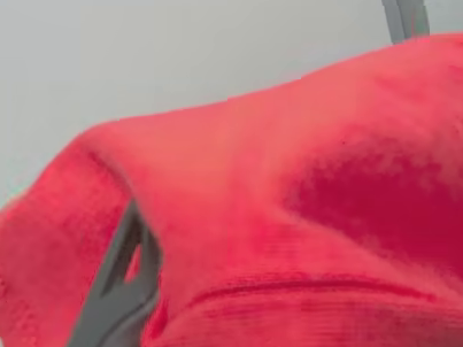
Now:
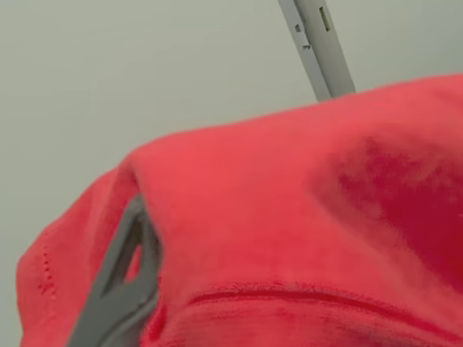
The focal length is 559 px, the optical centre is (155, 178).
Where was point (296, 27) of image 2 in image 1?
out of view
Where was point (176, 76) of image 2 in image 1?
out of view
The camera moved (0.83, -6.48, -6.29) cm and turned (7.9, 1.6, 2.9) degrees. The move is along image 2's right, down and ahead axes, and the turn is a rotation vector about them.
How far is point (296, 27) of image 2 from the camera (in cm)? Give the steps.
Match in image 1: out of view, so can't triangulate
Depth ~ 74.1 cm
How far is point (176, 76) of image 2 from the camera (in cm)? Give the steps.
Match in image 1: out of view, so can't triangulate
Depth ~ 63.1 cm
